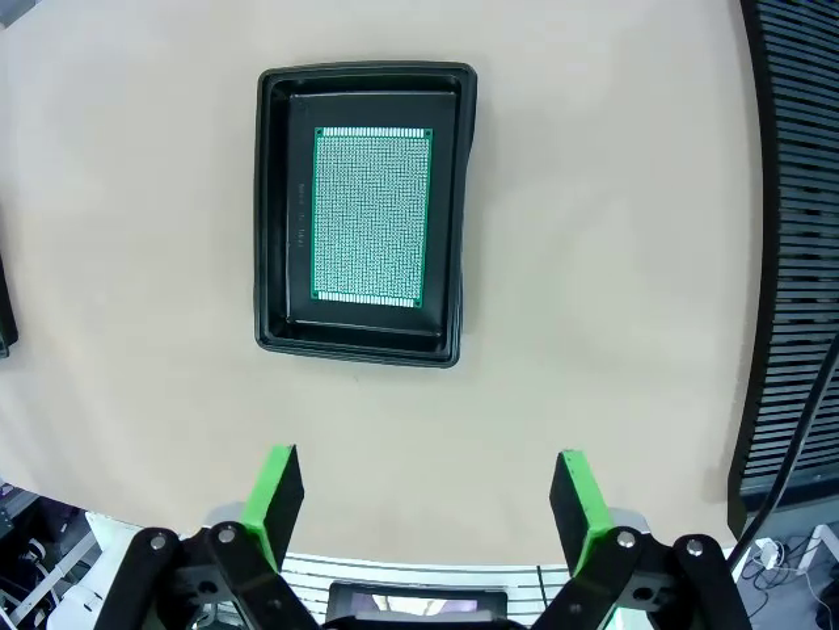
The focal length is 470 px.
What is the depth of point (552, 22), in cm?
25.6
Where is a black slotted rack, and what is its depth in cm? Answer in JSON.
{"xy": [791, 164], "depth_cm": 23.6}
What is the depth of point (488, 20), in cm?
26.2
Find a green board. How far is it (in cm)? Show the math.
Position in the image: (371, 184)
Opposite edges: (365, 304), (373, 128)
Size in the image = sqrt((373 - 365)**2 + (304 - 128)**2) = 176 px
True size ~ 12.1 cm
Distance from the camera = focal length * true size / size in the image = 470 * 12.1 / 176 = 32.3 cm
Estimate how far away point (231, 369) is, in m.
0.359
